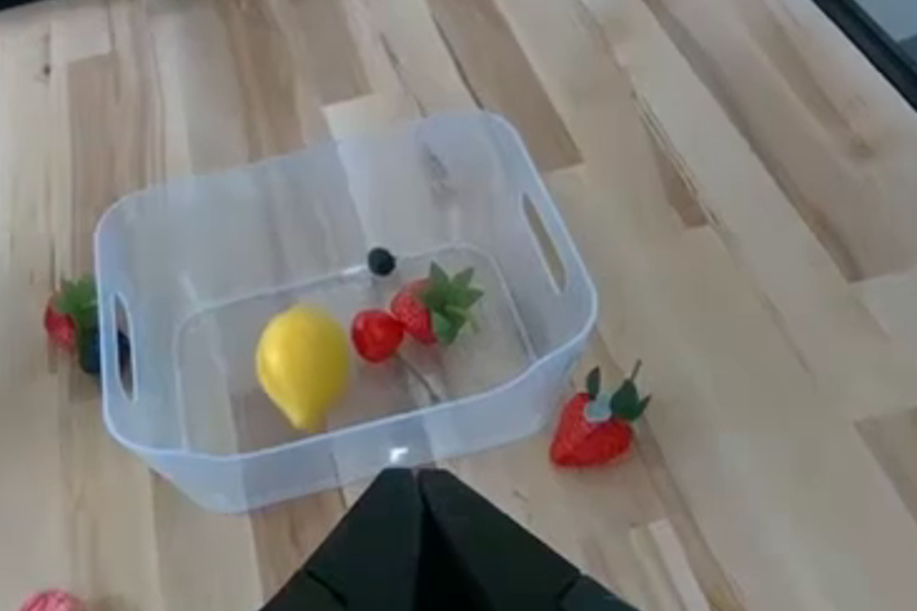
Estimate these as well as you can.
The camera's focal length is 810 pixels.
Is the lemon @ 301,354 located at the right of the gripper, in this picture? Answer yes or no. no
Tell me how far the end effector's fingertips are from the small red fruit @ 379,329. around 279 mm
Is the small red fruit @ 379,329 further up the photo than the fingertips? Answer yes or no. yes
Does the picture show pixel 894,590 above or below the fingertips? below
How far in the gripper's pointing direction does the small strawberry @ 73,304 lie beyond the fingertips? around 297 mm
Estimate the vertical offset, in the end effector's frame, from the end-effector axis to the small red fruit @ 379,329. down by 58 mm
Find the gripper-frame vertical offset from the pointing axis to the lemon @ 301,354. down by 57 mm
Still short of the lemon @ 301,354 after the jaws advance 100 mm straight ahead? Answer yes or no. yes
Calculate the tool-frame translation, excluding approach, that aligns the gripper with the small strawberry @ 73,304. left by 153 mm, then down by 52 mm
